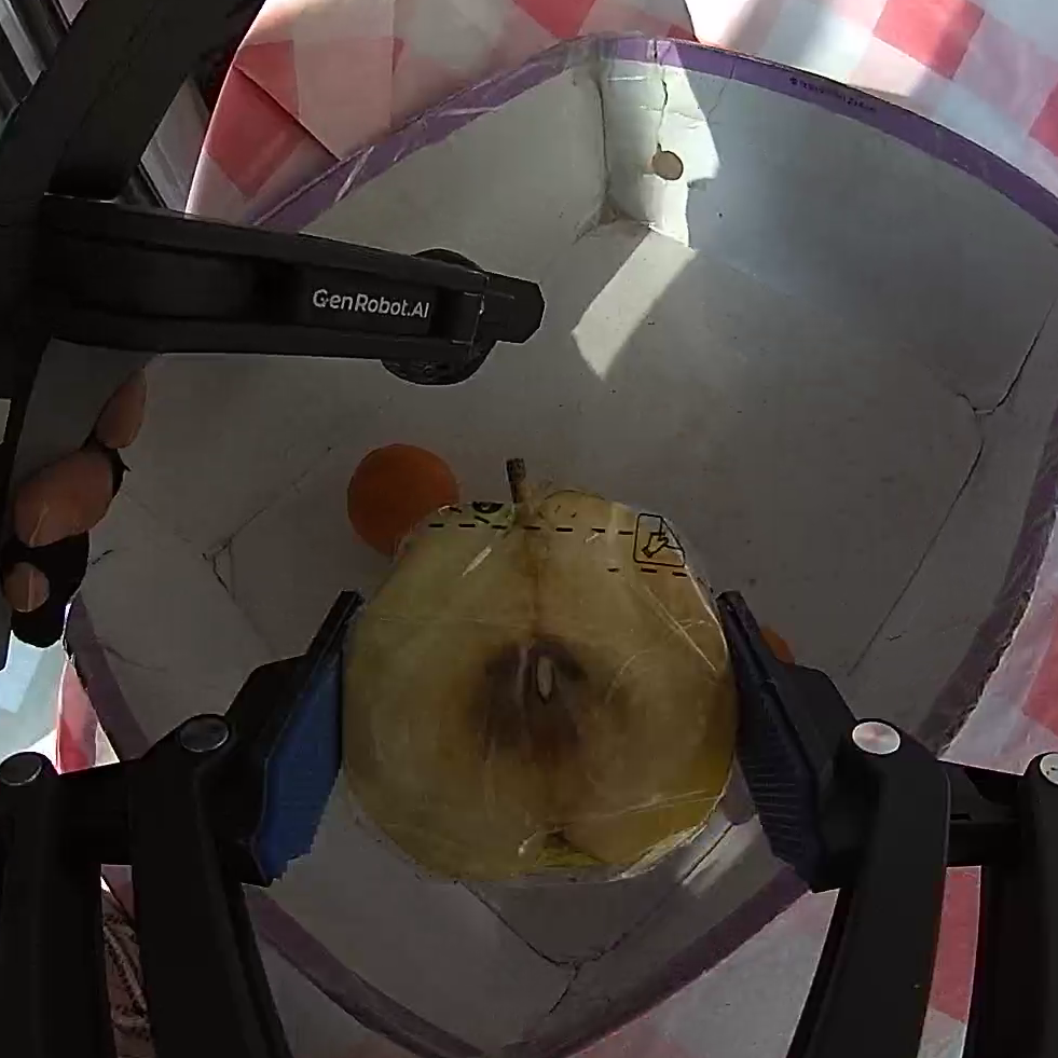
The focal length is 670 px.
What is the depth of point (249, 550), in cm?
28.5
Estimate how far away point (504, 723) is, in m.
0.09
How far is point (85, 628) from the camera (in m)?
0.14
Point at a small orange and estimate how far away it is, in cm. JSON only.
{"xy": [401, 486], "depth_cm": 25.0}
